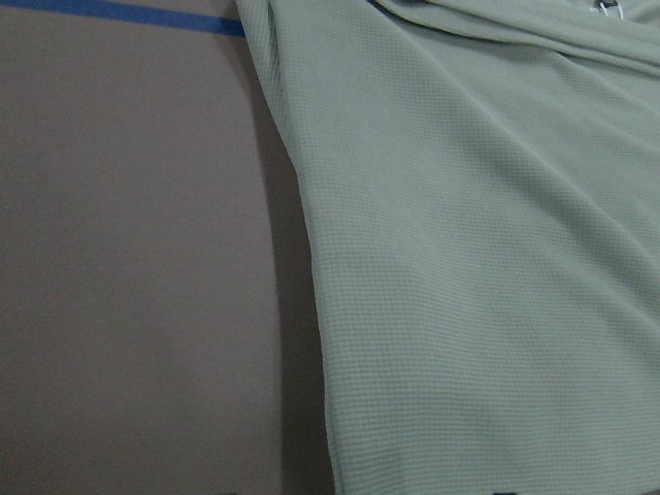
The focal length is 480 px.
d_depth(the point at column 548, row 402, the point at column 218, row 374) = 33 mm.
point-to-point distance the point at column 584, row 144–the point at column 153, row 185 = 239 mm.
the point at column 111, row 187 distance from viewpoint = 188 mm.
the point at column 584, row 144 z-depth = 280 mm.
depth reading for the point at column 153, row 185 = 194 mm.
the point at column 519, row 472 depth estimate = 196 mm.
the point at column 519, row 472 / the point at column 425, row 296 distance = 82 mm.
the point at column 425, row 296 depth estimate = 197 mm.
